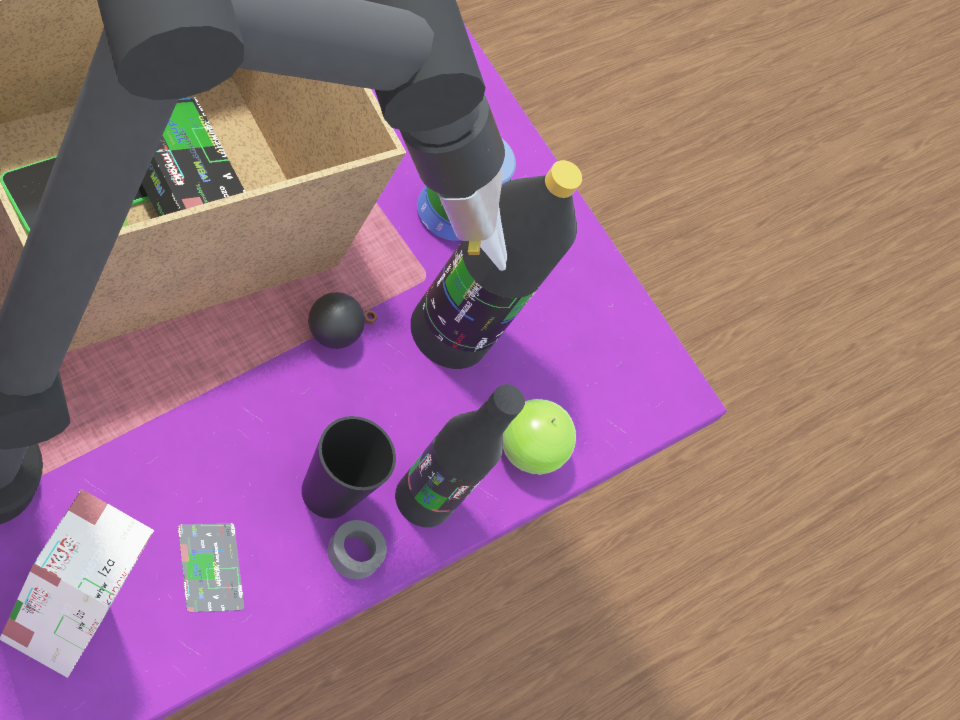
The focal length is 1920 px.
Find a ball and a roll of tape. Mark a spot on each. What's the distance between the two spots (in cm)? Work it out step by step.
Ball: at (336, 320), depth ≈ 189.5 cm
Roll of tape: at (347, 562), depth ≈ 181.8 cm
Gap in the image plane ≈ 23.1 cm
Depth gap = 189.5 - 181.8 = 7.7 cm
Distance = √(gap in the image plane² + depth gap²) = √(23.1² + 7.7²) = 24.3 cm
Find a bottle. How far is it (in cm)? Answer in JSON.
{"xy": [487, 292], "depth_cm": 185.1}
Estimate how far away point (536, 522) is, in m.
2.775
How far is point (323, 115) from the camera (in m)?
1.903
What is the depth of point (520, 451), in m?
1.909
